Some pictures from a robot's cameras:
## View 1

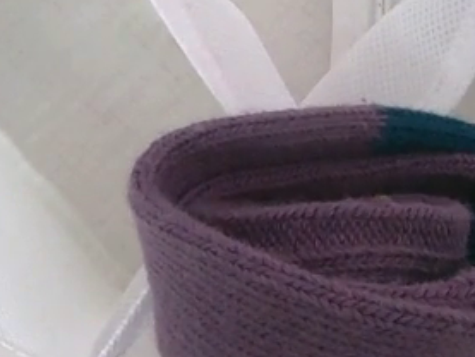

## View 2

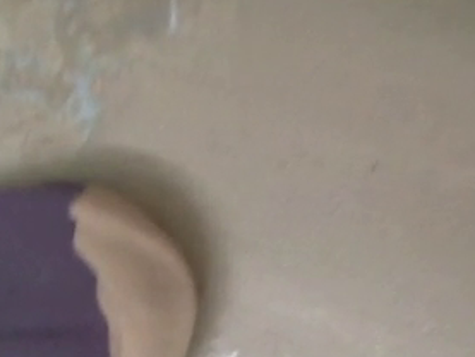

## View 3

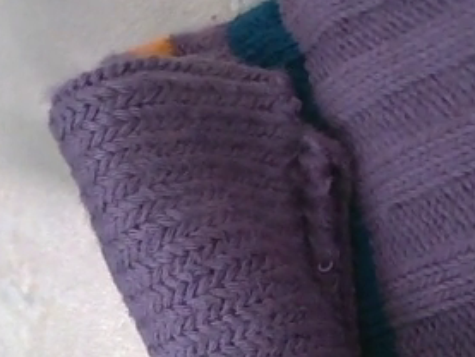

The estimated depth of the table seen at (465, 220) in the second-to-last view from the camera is 19.5 centimeters.
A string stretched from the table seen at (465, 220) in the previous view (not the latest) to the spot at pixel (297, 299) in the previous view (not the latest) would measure 5.8 centimeters.
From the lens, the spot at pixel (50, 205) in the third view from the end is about 18.8 centimeters away.
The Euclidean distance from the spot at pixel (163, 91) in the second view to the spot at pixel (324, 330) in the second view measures 9.3 centimeters.
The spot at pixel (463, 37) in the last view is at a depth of 8.5 centimeters.
